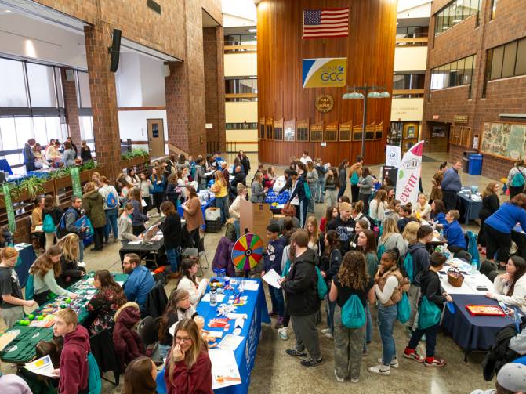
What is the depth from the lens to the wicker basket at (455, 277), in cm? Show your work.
Opposite edges: (455, 268), (455, 287)
Actual size across the line of sight: about 27.1 cm
Size in pixels = 287 - 268 = 19 px
Focal length: about 400 px
Depth = focal length * actual size / size in pixels = 400 * 27.1 / 19 = 570.5 cm
